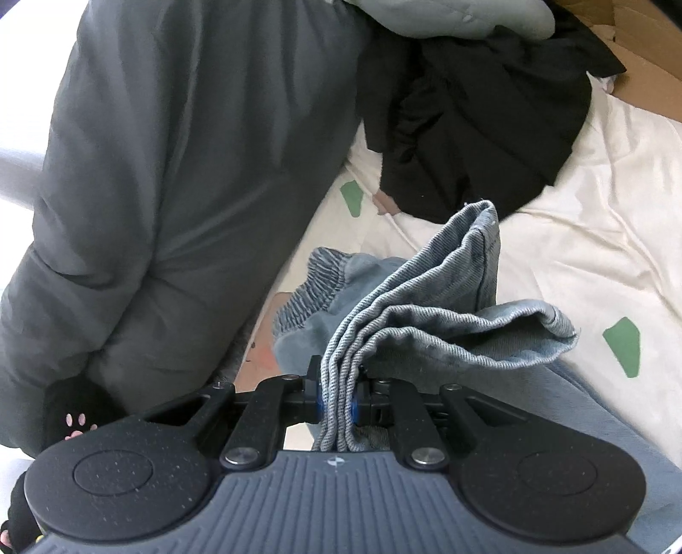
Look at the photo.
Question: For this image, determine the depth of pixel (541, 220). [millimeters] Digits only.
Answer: 268

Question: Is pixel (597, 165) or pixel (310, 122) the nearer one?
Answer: pixel (597, 165)

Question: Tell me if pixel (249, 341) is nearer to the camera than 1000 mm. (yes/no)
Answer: Yes

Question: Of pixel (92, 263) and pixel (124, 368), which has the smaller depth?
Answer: pixel (92, 263)

